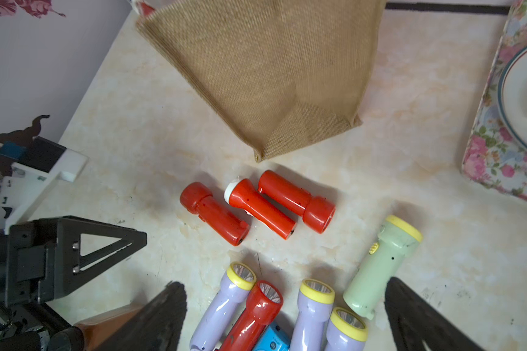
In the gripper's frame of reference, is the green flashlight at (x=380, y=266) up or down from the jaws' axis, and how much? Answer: Down by 4.8 in.
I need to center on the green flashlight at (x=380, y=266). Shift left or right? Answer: Right.
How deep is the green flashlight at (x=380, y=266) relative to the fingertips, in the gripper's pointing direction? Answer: Around 4.7 in.
